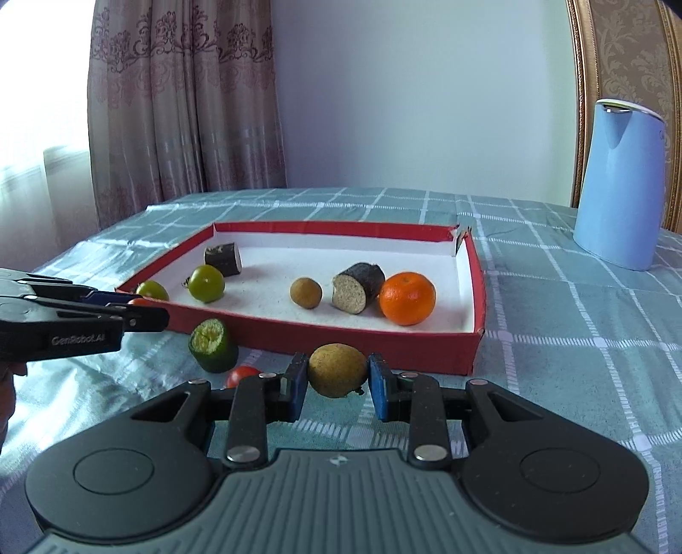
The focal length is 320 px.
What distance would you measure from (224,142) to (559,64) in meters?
1.233

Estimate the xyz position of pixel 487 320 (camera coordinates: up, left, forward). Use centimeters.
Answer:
(-3.0, -12.2, 24.0)

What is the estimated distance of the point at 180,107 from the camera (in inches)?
35.07

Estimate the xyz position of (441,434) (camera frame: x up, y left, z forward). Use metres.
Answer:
(-0.033, -0.023, 0.063)

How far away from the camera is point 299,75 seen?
3.826ft

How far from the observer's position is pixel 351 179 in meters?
1.281

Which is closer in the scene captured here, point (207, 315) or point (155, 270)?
point (207, 315)

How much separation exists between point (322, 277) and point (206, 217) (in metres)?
0.358

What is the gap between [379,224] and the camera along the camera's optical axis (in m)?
0.354

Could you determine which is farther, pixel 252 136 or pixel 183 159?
pixel 252 136

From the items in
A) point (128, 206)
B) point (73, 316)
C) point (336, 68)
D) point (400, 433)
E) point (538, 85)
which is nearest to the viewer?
point (73, 316)

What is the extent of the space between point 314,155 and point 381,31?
24.42 inches

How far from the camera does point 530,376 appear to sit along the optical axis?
0.592 ft

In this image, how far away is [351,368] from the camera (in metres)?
0.130

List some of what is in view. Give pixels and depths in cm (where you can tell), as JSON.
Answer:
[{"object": "blue kettle", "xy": [618, 183]}, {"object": "brown longan", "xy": [338, 370], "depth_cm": 12.9}, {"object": "red box", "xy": [341, 337]}, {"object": "small red tomato", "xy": [241, 375]}]

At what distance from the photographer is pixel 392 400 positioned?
0.093 metres

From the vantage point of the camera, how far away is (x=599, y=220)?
32.9 centimetres

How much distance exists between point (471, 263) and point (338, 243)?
0.158 metres
